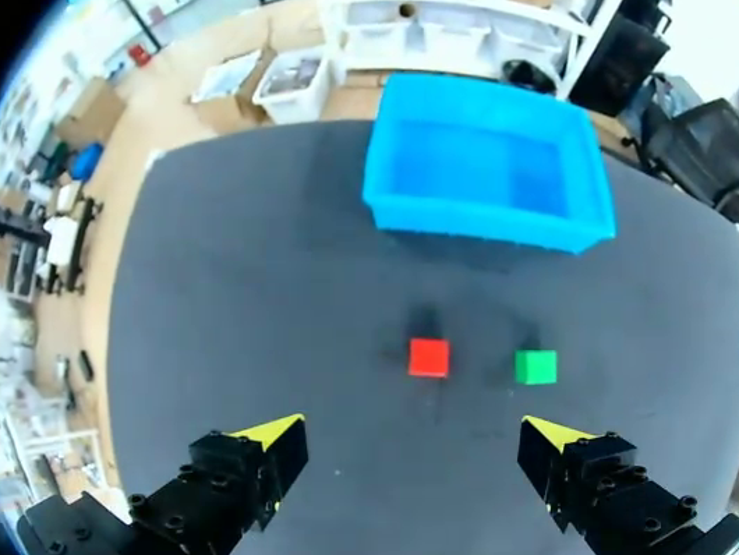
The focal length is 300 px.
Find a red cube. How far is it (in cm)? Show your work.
Location: (430, 354)
Endpoints: (428, 377), (430, 339)
Size in the image = sqrt((430 - 428)^2 + (377 - 339)^2) = 38 px
Actual size: about 3.2 cm
Depth = focal length * actual size / size in the image = 300 * 3.2 / 38 = 25.3 cm
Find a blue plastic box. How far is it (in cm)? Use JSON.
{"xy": [470, 158], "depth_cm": 29.7}
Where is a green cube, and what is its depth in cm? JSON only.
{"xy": [534, 364], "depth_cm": 24.4}
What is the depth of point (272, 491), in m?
0.074
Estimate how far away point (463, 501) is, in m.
0.254
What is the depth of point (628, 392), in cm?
27.0
